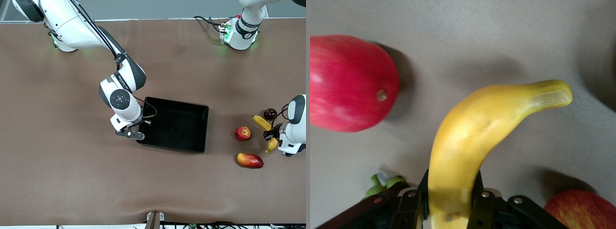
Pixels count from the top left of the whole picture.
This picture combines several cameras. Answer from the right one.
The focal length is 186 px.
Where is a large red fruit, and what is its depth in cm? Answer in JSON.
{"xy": [349, 83], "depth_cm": 11.8}
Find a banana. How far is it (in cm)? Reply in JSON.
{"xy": [487, 133], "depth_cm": 11.4}
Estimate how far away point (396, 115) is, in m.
0.19
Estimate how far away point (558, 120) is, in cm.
16.2
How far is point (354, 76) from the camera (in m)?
0.12
